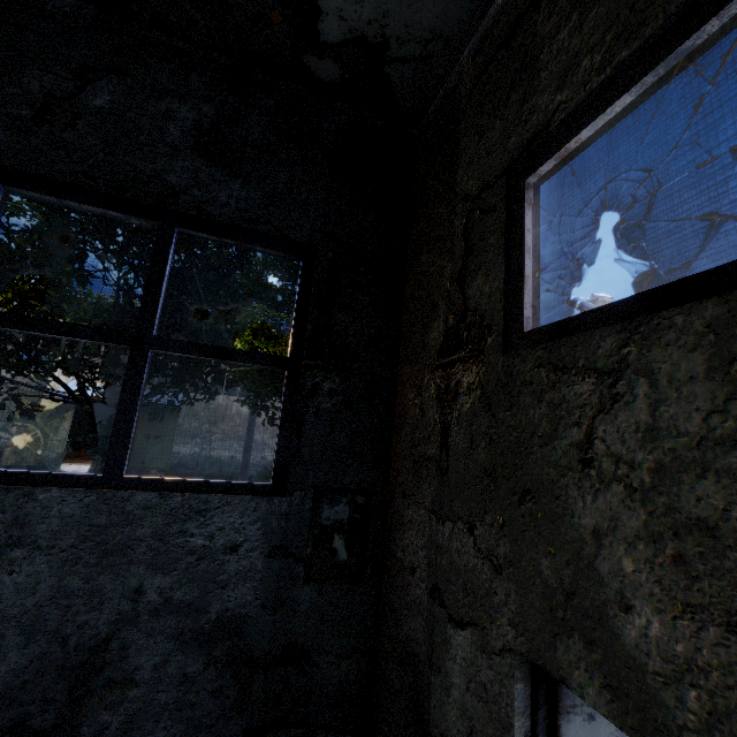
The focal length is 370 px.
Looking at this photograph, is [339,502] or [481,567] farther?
[339,502]

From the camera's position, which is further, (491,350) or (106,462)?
(106,462)

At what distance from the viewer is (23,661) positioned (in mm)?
2594

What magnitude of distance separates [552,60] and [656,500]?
8.52 feet

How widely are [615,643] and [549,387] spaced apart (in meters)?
1.09

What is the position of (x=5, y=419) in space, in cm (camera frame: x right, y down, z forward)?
(-2024, 286, 2053)

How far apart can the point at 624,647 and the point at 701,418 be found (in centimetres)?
91

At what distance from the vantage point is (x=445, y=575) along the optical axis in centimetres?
256

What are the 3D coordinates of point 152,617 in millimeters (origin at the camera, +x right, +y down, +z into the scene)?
(-1686, 1946, 2877)

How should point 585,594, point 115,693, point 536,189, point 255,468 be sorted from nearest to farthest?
point 585,594
point 536,189
point 115,693
point 255,468

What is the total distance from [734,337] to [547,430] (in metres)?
0.85

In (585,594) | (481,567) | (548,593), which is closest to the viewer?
(585,594)

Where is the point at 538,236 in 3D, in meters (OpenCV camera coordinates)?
(1.11, -0.86, 2.40)

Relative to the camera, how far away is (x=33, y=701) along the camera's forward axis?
8.46 feet

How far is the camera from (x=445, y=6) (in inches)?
126

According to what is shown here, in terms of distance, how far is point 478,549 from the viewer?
2273mm

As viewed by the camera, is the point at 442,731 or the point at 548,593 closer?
the point at 548,593

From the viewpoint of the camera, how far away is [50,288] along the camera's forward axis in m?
7.00

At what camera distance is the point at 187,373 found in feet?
24.6

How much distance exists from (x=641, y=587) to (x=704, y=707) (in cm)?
33

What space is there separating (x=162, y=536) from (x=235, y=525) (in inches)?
21.7

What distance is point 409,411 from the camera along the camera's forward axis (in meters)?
3.50

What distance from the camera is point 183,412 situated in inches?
926
